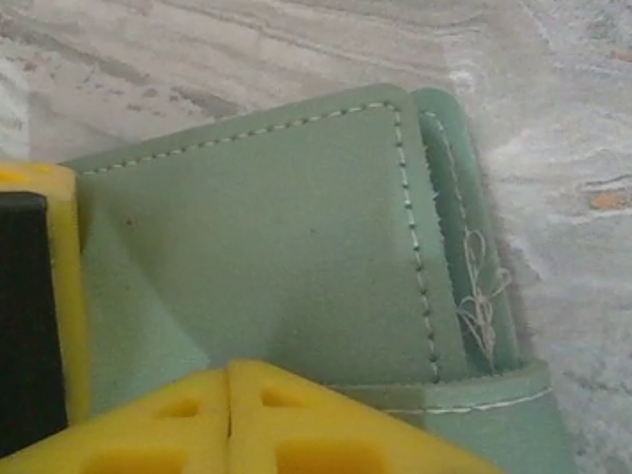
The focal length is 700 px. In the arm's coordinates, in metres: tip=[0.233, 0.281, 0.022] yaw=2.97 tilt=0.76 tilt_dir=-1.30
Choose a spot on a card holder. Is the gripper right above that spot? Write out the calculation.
Card holder: pixel (274, 233)
Where the gripper would land: (255, 398)
Gap right in the image ≈ 0.005 m
Gap up in the image ≈ 0.023 m
Image right, in the arm's axes = (cos(yaw), sin(yaw)) = (cos(2.97), sin(2.97)) = (-0.985, 0.171)
Image up, in the arm's axes = (-sin(yaw), cos(yaw)) = (-0.171, -0.985)
Move = gap right * image right + gap up * image up = 0.005 * (-0.985, 0.171) + 0.023 * (-0.171, -0.985) = (-0.009, -0.022) m
Target = tip + move = (0.233, 0.281) + (-0.009, -0.022) = (0.224, 0.259) m
Distance to move = sqrt((-0.009)^2 + (-0.022)^2) = 0.024 m
Lined up (within 0.02 m)? 0.024 >= 0.02, so no
